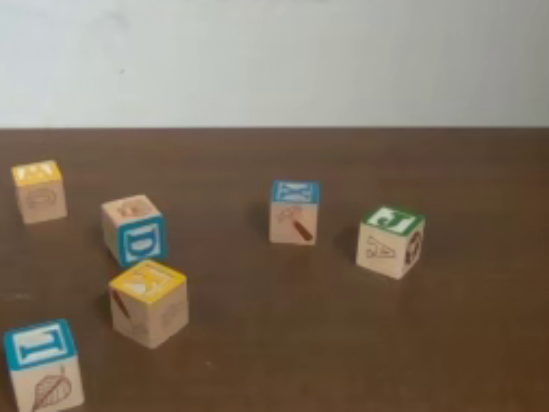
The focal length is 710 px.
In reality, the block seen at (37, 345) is 2.9 centimeters wide.
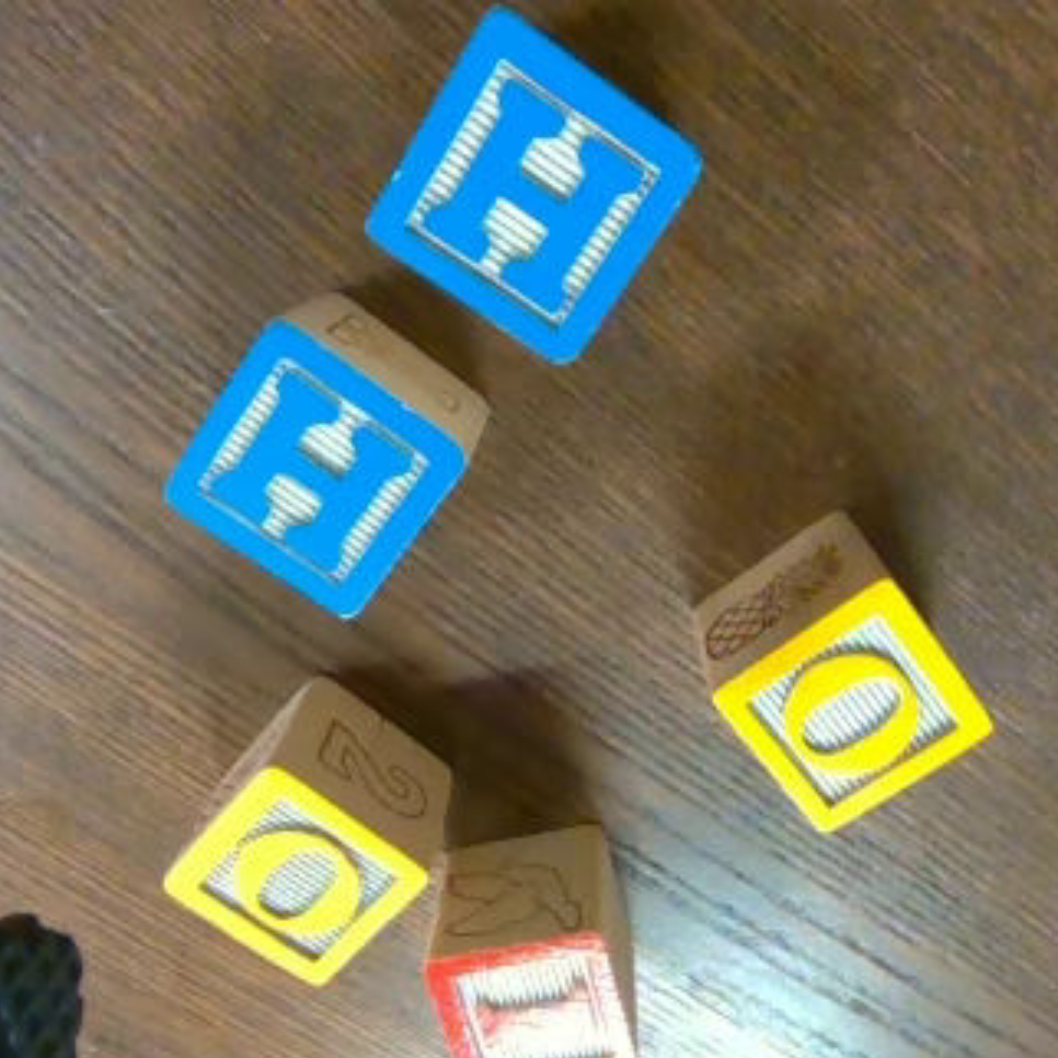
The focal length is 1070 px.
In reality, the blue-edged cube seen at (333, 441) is 2.9 centimeters wide.
